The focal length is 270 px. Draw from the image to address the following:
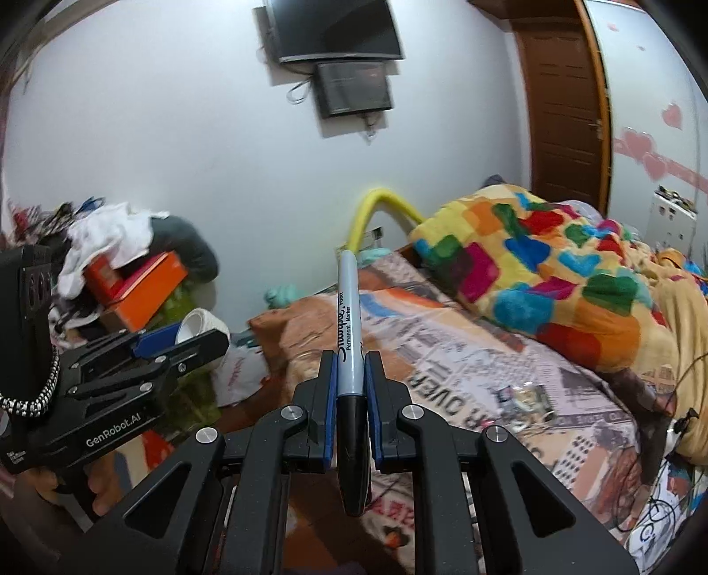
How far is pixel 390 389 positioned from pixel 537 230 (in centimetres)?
91.9

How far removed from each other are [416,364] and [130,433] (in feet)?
1.637

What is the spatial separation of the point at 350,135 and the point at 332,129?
0.348 ft

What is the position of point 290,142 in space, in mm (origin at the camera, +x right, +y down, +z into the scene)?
(-244, -679, 1087)

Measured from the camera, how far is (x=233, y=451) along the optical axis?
2.50 inches

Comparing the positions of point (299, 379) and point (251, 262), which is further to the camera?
point (251, 262)

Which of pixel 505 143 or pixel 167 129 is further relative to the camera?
pixel 505 143

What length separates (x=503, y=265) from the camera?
2.231 ft

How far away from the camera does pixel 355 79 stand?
1.002 meters

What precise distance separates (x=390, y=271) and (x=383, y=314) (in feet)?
0.786

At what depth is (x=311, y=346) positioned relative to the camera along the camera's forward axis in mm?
564

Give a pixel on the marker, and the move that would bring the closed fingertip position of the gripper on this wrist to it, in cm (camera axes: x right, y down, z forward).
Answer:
[350,354], offset (0.1, -1.0, -1.5)

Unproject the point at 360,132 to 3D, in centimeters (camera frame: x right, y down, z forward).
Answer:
(8.2, -82.0, 123.1)

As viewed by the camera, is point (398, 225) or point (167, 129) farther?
point (398, 225)

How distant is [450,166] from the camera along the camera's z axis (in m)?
1.644

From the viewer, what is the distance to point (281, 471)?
0.184ft

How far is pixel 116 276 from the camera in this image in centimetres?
55.9

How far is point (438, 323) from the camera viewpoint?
589 mm
